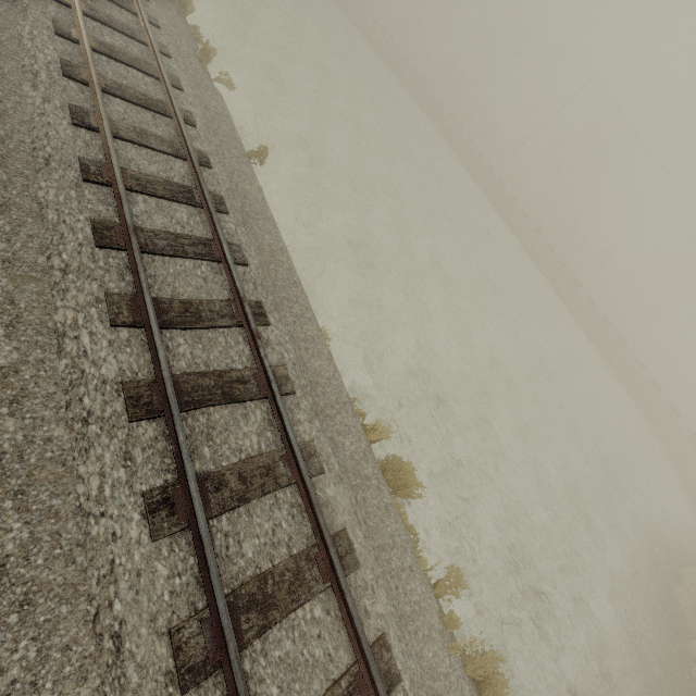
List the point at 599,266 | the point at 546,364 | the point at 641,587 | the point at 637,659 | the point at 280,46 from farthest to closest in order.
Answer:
the point at 599,266, the point at 280,46, the point at 546,364, the point at 641,587, the point at 637,659

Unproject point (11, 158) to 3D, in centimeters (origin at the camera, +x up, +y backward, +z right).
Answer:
(289, -530, -513)

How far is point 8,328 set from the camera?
13.7 ft

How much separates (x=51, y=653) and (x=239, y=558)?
5.78ft

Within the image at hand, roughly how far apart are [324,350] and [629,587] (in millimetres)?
12687

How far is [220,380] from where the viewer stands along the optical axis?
207 inches

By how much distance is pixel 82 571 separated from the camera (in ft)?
11.5

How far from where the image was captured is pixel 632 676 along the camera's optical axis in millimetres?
8883

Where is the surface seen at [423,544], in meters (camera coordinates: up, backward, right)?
(-4.14, -7.35, 1.60)

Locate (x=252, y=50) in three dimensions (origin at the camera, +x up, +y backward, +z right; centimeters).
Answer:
(1430, -1673, -458)

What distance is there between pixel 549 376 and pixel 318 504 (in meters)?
16.3

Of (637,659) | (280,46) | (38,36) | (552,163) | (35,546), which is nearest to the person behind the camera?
(35,546)

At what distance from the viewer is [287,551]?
4.64m

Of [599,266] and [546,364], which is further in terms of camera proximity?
[599,266]

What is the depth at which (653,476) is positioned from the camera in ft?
61.2

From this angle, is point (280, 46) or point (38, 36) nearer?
point (38, 36)

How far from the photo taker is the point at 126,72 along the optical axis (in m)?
7.85

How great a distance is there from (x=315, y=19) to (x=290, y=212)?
89.8ft

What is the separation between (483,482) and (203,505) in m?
7.99

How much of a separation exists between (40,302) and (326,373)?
4476 mm

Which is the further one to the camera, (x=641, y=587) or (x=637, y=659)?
(x=641, y=587)

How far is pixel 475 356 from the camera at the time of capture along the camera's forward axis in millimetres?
13805
